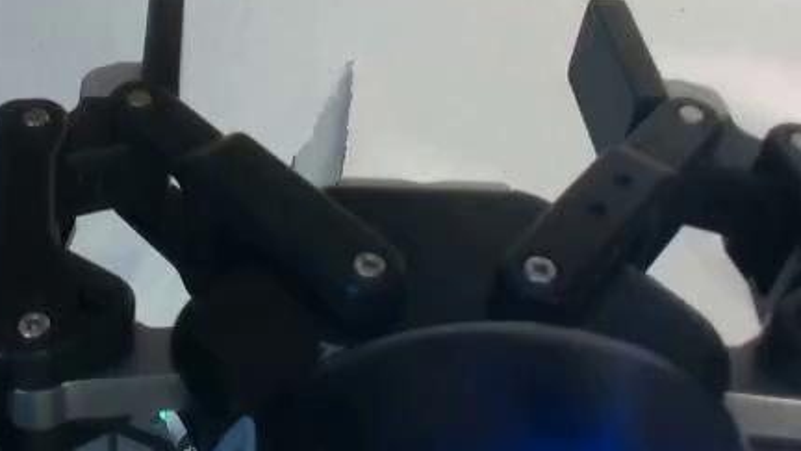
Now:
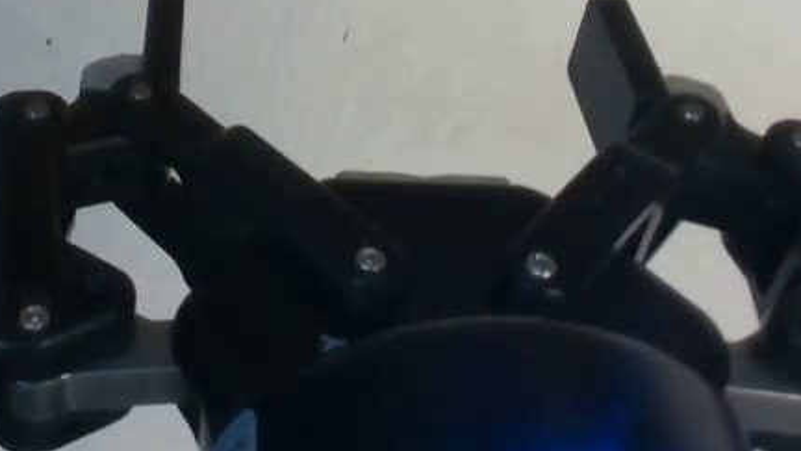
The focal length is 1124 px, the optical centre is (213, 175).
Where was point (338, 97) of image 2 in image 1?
out of view
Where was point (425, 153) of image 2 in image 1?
out of view
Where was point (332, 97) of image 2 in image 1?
out of view
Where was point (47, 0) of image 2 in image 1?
out of view
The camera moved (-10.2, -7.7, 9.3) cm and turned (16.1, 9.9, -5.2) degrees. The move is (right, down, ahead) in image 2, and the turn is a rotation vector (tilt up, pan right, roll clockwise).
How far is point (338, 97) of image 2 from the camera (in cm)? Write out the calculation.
In image 1: out of view, so can't triangulate
Depth by eye ≈ 45.0 cm
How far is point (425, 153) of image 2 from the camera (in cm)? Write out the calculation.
In image 1: out of view, so can't triangulate
Depth by eye ≈ 46.3 cm
